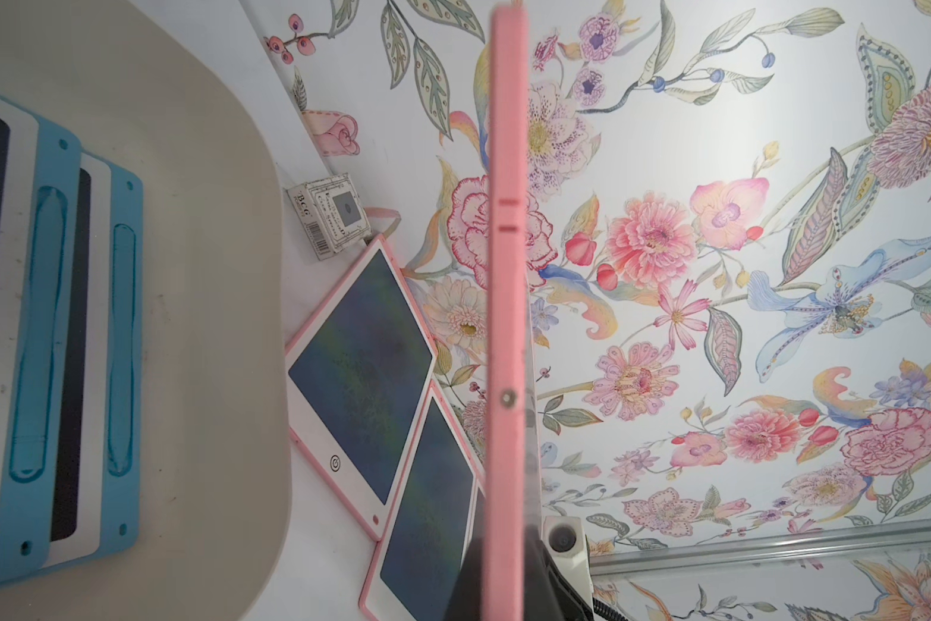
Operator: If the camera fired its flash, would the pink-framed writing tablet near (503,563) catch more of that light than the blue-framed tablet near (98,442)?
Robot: Yes
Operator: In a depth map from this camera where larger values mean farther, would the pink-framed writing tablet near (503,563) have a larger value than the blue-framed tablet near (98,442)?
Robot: No
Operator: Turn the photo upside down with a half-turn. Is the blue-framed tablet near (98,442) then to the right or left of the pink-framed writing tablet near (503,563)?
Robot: Right
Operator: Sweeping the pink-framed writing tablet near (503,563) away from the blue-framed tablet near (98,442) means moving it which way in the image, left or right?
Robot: Right
